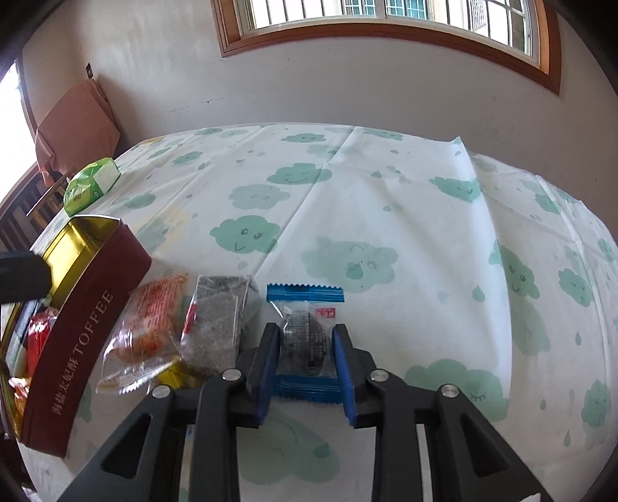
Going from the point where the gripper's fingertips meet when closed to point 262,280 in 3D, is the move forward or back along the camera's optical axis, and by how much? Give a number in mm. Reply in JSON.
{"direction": "forward", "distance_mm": 33}

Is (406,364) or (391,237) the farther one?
(391,237)

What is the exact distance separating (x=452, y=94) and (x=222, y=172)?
0.920m

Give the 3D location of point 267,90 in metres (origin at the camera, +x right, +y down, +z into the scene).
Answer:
(-0.176, -0.846, 0.900)

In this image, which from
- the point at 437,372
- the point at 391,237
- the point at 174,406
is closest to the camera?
the point at 174,406

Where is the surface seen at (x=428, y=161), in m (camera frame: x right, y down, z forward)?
(0.156, -0.132, 0.249)

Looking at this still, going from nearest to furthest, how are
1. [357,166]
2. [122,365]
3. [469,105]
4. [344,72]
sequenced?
1. [122,365]
2. [357,166]
3. [469,105]
4. [344,72]

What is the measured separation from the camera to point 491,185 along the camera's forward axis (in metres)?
0.212

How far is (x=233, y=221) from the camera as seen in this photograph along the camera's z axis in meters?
0.208

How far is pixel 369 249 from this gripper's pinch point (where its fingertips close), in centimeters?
7.9

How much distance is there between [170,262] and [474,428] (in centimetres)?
22.5

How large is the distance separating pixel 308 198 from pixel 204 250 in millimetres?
105

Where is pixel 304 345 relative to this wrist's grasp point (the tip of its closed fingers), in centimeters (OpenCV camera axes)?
(-0.1, 0.1, -2.0)

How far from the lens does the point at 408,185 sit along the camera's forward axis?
8.53 inches

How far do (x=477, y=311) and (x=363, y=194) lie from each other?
143 millimetres

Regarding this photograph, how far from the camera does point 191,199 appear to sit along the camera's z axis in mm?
246

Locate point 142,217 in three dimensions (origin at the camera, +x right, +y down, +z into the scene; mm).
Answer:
(-202, -62, 243)

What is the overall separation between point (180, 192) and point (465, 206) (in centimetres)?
32.9

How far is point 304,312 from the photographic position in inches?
4.61

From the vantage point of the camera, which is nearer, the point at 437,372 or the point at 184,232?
the point at 437,372

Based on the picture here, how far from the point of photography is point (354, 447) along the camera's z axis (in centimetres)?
9.1

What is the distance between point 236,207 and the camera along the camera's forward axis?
0.730 feet

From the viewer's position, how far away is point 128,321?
109mm

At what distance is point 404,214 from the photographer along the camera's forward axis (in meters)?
0.189

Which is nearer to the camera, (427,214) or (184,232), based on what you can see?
(427,214)

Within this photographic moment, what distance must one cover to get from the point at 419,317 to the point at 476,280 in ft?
0.194

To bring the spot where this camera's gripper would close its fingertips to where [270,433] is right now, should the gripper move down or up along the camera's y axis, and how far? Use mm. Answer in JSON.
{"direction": "down", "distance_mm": 49}
